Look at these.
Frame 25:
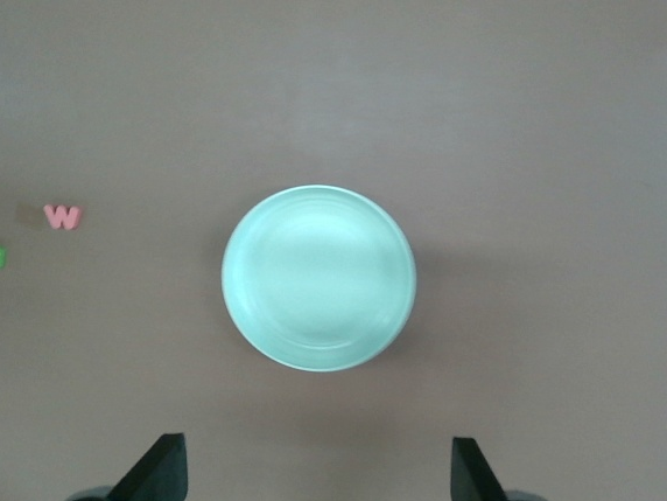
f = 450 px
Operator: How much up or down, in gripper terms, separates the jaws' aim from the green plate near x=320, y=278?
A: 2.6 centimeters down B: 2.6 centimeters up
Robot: B
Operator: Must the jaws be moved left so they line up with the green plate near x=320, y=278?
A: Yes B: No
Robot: A
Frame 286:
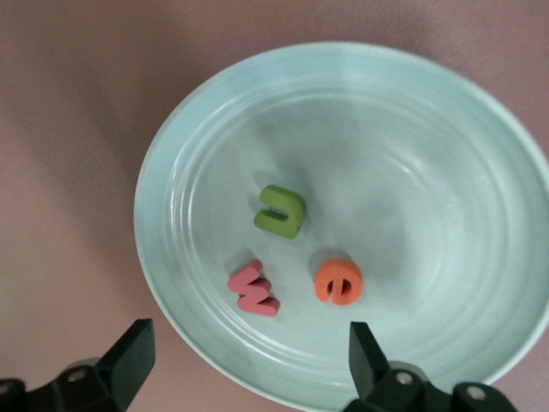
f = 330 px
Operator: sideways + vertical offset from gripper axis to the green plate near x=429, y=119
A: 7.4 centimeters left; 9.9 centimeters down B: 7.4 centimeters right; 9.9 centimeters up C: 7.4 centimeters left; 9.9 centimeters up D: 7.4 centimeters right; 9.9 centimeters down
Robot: B
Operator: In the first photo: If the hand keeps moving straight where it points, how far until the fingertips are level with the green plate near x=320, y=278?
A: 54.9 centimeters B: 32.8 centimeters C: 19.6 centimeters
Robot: B
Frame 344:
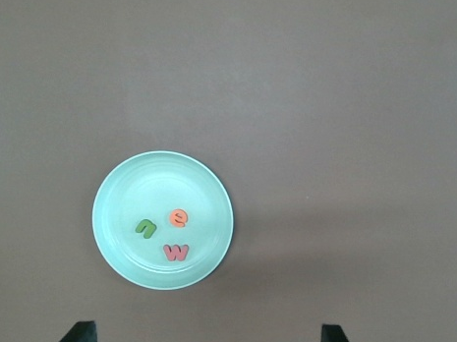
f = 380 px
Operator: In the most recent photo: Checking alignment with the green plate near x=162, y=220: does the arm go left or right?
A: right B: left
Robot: B
